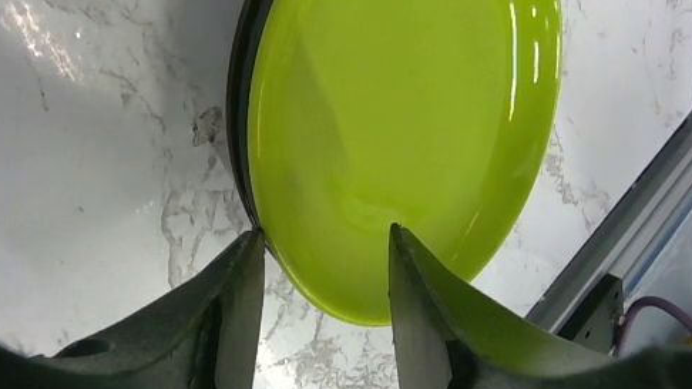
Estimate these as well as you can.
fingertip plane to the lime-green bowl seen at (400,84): 7 centimetres
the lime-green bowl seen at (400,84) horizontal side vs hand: right
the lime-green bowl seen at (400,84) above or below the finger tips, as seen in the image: above
